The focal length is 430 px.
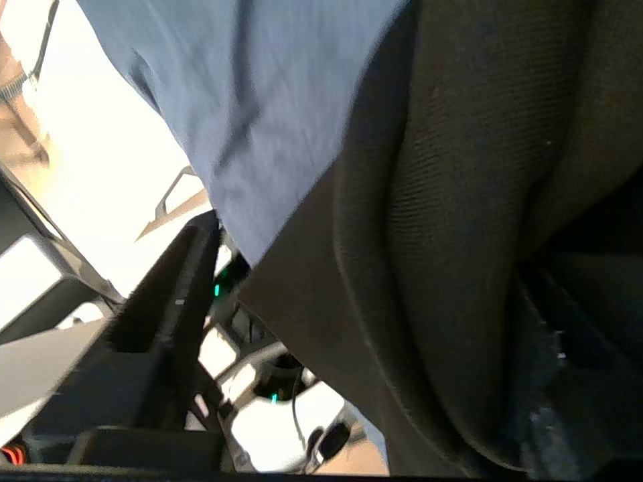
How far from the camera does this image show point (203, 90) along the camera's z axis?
0.26m

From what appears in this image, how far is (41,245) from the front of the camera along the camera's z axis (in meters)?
0.39

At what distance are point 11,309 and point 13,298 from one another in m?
0.01

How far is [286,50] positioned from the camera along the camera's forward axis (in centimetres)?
22.7

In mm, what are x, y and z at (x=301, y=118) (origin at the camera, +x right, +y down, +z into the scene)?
(-11, -66, 234)

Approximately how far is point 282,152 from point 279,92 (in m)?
0.03

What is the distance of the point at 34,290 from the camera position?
38.5 cm

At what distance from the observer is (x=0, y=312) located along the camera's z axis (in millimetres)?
382

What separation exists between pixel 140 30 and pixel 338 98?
144mm

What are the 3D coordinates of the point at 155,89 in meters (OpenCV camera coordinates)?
(-0.109, -0.099, 0.279)

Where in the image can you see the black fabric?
(465, 201)

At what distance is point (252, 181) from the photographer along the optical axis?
26.5 cm

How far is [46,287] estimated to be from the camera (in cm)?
38.6

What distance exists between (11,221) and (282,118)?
313mm

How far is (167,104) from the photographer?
276mm
